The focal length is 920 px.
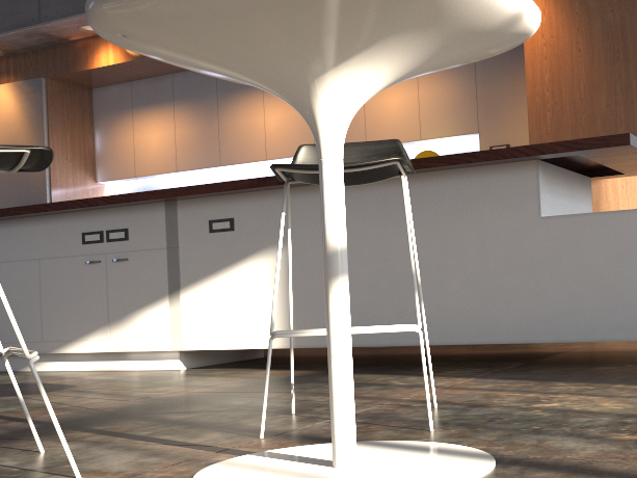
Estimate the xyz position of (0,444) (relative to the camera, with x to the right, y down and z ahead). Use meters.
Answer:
(-0.87, 0.56, 2.59)

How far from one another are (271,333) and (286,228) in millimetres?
2173

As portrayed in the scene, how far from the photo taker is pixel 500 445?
206cm

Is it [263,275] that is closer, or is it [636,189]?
[263,275]

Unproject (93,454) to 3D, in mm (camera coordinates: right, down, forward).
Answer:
(-552, 531, 2306)

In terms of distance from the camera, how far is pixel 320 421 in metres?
2.65

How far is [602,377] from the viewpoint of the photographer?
3379 mm

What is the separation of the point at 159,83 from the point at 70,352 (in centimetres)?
380

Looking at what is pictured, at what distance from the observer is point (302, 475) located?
6.01 ft

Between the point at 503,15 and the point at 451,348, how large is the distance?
155 inches

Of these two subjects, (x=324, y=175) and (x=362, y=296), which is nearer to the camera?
(x=324, y=175)

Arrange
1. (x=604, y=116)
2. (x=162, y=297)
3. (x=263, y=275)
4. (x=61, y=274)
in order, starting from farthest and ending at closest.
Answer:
(x=604, y=116) > (x=61, y=274) > (x=162, y=297) > (x=263, y=275)

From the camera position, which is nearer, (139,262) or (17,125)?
(139,262)

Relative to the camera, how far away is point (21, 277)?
18.4 feet

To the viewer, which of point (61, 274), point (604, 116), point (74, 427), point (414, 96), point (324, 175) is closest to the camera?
point (324, 175)

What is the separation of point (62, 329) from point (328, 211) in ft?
12.6

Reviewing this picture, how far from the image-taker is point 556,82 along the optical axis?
608 centimetres

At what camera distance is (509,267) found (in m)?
4.03

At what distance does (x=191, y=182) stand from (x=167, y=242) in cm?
369

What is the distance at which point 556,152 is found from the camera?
3811 mm

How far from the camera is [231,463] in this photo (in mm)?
2017

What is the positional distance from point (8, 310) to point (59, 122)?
274 inches

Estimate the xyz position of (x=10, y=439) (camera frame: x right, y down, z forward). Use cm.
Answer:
(-87, 57, 269)
